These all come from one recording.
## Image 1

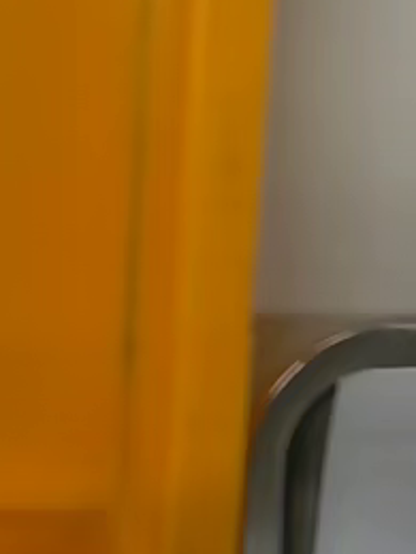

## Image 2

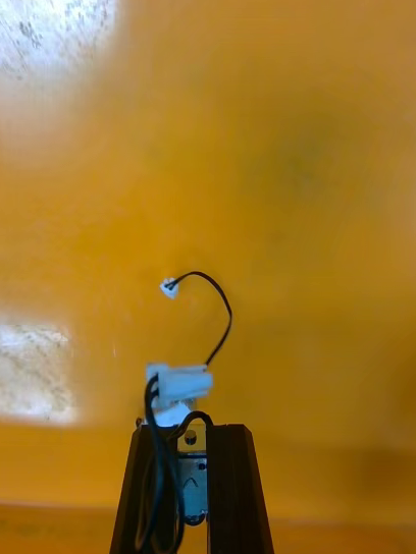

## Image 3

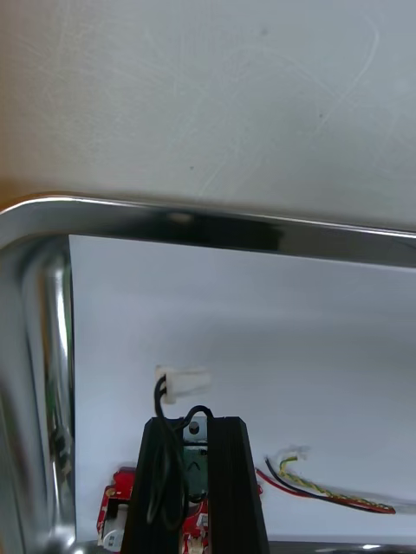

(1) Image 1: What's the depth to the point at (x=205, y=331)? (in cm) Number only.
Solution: 17.6
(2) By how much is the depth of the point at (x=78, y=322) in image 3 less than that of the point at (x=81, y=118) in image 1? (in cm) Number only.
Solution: 8.5
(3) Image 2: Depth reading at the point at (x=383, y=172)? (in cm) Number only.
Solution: 14.9
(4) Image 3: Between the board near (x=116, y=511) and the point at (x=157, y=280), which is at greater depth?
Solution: board near (x=116, y=511)
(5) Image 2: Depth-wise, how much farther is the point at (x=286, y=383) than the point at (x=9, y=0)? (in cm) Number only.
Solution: 7.0
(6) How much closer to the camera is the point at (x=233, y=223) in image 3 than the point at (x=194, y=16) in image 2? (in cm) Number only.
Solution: 2.0
